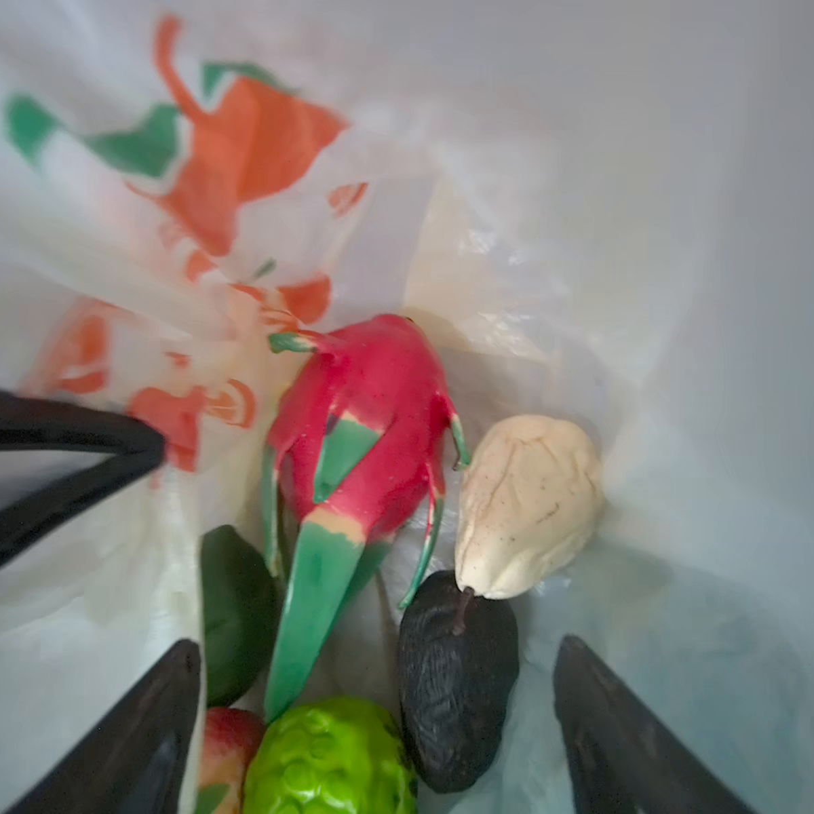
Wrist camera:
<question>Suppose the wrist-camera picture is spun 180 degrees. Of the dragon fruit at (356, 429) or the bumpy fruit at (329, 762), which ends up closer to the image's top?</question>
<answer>the bumpy fruit</answer>
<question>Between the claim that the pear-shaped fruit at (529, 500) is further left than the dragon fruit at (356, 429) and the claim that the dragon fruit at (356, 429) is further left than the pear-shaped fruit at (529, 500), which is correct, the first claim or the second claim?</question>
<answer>the second claim</answer>
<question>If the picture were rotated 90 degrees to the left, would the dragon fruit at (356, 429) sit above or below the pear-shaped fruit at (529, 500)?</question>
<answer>below</answer>
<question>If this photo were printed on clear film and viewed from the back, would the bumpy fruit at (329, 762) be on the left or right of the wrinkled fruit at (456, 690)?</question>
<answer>right</answer>
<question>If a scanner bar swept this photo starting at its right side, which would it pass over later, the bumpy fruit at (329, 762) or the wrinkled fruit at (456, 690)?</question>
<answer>the bumpy fruit</answer>
